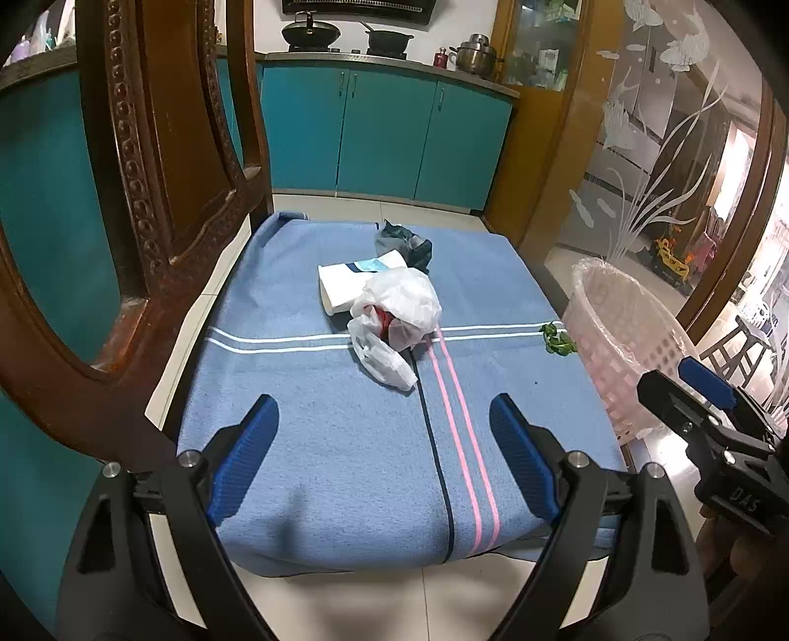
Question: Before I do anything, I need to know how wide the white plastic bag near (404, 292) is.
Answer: It measures about 6.4 centimeters.

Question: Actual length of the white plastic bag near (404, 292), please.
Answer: I make the white plastic bag near (404, 292) about 9.9 centimeters.

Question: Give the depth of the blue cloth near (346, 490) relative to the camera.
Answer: About 17.9 centimeters from the camera.

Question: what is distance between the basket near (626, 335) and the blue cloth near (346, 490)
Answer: It's about 50.4 centimeters.

